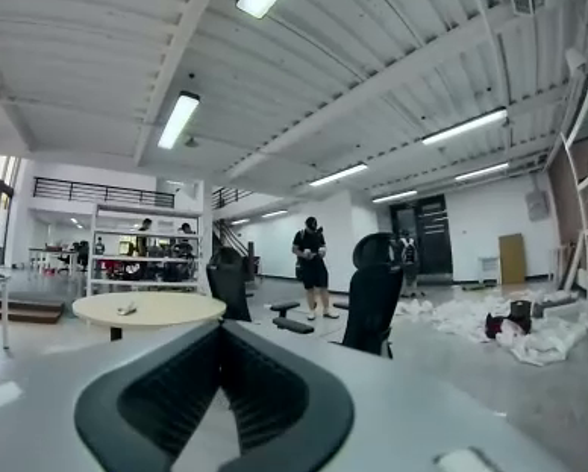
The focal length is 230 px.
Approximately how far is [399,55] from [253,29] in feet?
4.728

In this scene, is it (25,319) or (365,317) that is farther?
(25,319)

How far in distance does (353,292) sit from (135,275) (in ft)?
11.774

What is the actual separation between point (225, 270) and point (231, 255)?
11.2 centimetres

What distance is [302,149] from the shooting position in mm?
3806

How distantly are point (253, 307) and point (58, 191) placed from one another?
581.4cm

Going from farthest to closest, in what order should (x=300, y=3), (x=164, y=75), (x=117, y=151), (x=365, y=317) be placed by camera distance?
(x=117, y=151), (x=164, y=75), (x=300, y=3), (x=365, y=317)

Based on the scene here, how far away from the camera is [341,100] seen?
2.465 meters

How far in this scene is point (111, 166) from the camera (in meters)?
2.970

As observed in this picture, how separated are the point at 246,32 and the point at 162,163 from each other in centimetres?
307.6

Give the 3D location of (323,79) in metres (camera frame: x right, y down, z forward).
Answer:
(0.398, -1.627, 2.158)

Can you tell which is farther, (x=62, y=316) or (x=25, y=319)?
(x=62, y=316)

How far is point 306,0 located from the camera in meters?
1.218

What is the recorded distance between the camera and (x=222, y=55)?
1.613m

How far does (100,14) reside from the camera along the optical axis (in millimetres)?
799

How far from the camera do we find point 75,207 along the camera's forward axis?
4079 mm

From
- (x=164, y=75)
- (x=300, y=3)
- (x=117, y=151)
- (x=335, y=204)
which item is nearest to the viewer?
(x=300, y=3)

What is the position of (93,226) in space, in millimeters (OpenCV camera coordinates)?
(-2898, -55, 2492)

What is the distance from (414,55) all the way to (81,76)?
335.3 centimetres

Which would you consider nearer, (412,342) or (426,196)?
(412,342)

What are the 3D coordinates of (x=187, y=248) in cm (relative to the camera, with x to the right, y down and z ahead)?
(-172.5, 23.3, 345.5)

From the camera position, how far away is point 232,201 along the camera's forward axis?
18.768ft

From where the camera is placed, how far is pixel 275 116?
274.2cm
